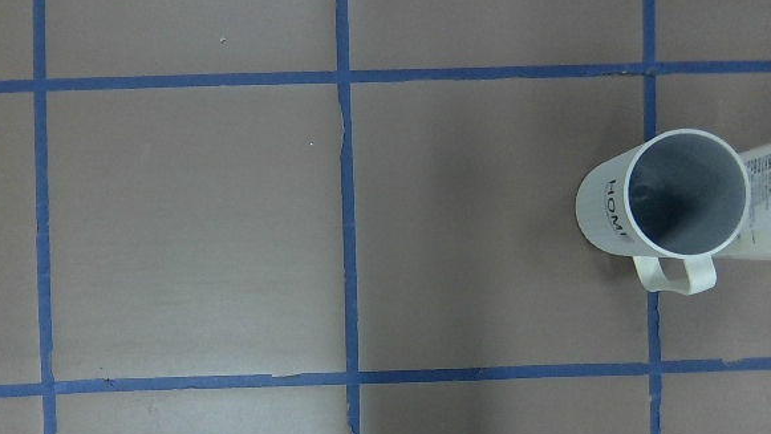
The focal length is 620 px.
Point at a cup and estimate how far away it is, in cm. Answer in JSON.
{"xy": [672, 198], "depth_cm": 47.0}
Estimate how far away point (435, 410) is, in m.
0.484
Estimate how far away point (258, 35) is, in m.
0.481
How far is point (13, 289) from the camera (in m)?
0.481
